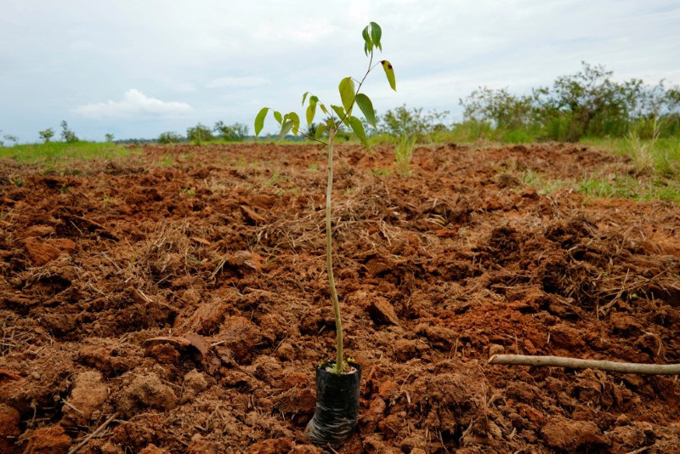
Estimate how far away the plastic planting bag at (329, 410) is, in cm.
134.8
